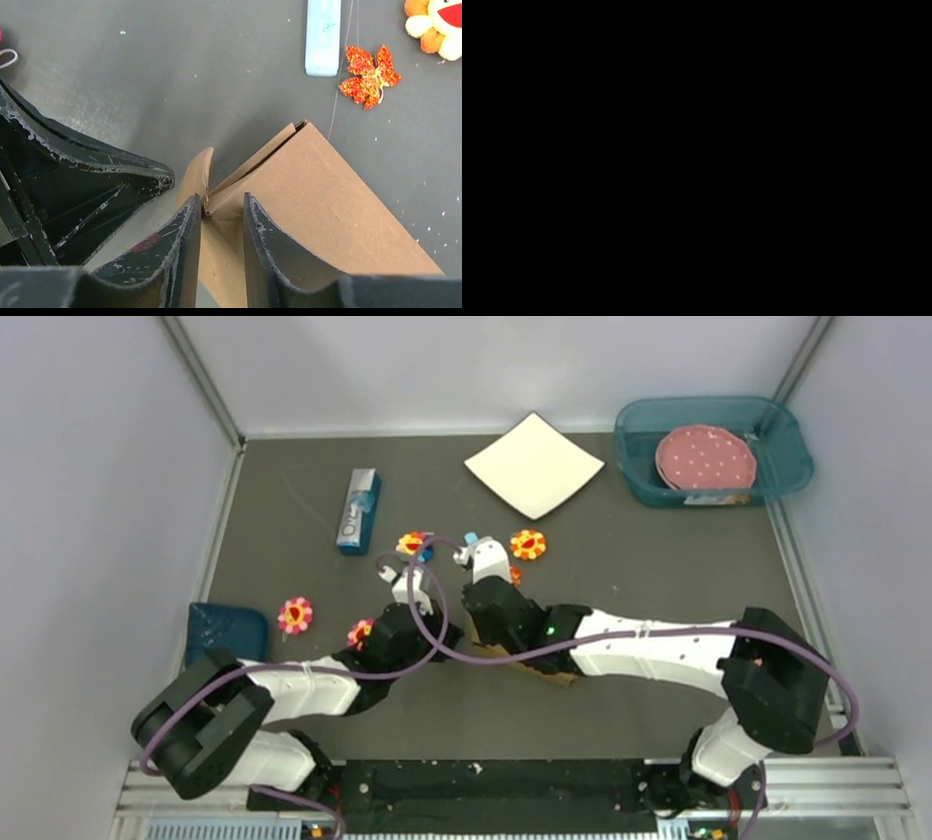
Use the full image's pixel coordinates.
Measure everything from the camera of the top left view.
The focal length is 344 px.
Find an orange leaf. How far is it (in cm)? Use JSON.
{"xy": [369, 75], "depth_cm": 24.2}
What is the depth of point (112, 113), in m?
0.248
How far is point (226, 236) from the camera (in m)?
0.157
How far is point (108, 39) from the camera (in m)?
0.252
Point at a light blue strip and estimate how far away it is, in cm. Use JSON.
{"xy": [325, 5], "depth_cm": 23.8}
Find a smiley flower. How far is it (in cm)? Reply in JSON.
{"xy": [459, 1], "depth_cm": 23.3}
